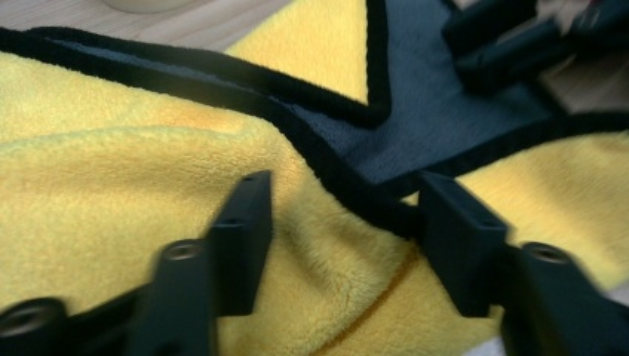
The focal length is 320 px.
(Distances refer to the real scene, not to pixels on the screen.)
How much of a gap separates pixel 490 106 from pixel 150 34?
0.594 ft

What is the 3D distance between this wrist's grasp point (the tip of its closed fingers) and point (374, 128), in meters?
0.045

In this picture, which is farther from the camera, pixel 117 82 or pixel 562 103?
pixel 562 103

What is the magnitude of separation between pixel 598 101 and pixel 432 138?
0.098m

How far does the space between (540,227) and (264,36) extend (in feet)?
0.478

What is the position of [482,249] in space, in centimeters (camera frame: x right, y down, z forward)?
(3.6, 1.5, 6.8)

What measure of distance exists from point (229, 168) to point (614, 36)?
152 millimetres

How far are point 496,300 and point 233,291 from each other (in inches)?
2.29

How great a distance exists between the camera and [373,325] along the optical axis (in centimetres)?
8.8

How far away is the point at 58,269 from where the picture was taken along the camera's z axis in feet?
0.295

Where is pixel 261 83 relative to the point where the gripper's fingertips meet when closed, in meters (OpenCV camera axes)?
(-0.033, -0.049, 0.027)

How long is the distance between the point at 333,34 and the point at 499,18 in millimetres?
80

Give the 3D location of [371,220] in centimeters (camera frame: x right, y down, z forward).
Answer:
(1.7, 1.2, 9.6)

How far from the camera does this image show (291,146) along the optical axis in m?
0.118

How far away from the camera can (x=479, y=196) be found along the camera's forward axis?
116mm

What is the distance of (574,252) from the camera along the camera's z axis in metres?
0.101

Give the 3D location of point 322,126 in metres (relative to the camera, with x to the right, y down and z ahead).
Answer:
(0.003, -0.021, 0.132)

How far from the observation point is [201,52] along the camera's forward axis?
154 mm

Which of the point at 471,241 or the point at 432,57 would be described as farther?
the point at 432,57

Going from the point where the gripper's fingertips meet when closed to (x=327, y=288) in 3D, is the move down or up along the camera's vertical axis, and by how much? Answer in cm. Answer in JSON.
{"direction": "down", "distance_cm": 2.3}

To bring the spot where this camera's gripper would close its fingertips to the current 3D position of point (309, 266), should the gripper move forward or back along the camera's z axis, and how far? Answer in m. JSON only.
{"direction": "back", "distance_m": 0.021}

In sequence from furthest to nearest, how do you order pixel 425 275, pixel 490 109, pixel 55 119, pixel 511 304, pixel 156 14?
pixel 156 14 → pixel 490 109 → pixel 55 119 → pixel 425 275 → pixel 511 304

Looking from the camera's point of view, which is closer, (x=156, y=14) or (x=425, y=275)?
(x=425, y=275)

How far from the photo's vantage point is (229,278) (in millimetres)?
71

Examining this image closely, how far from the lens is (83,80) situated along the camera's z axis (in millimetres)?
141

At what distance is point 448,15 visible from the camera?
0.608 feet

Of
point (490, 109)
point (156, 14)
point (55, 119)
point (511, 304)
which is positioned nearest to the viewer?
point (511, 304)
